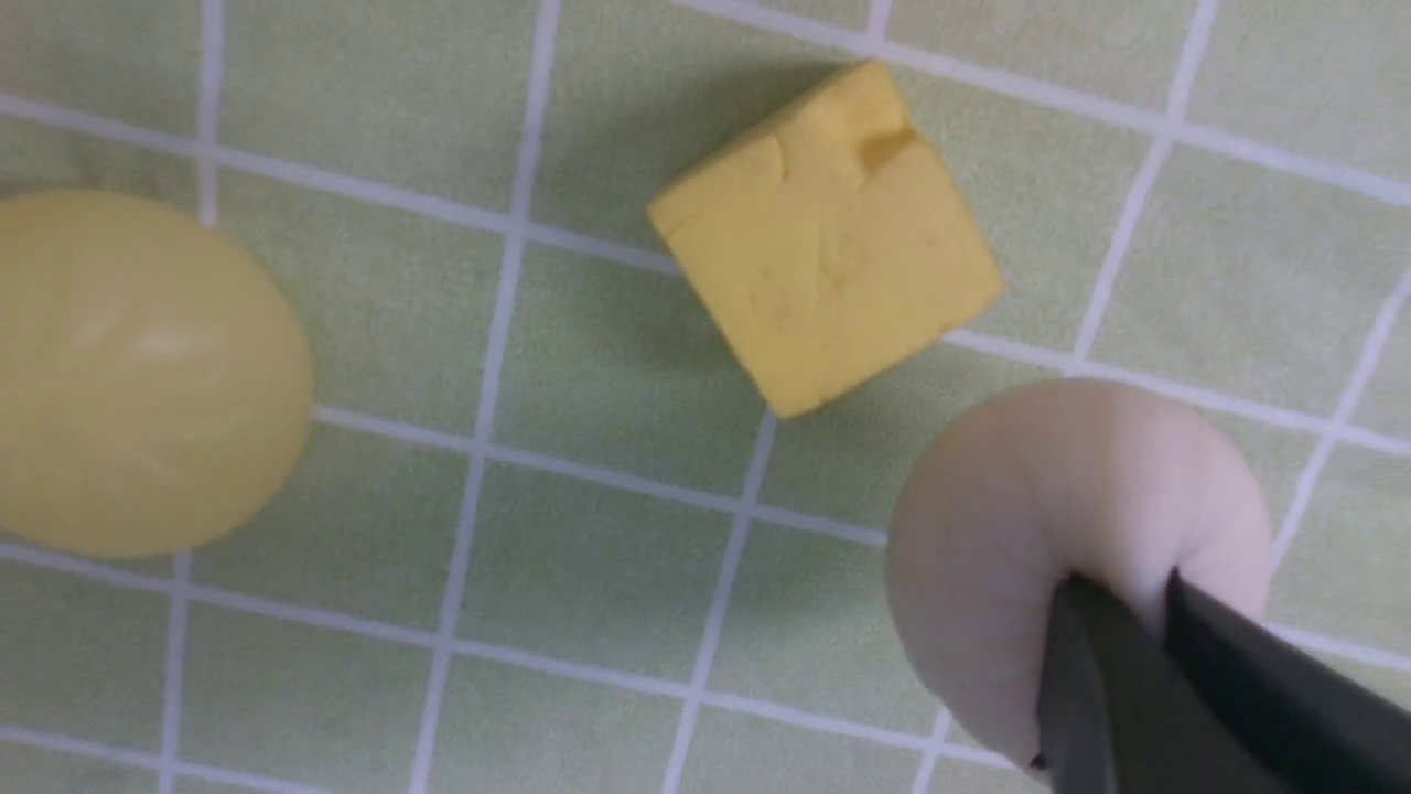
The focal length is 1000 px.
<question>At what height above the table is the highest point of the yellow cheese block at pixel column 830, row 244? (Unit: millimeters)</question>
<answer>36 mm</answer>
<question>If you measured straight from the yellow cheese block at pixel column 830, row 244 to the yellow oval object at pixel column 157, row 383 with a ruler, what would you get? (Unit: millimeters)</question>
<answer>95 mm</answer>
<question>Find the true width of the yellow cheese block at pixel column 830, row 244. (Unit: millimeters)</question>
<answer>36 mm</answer>
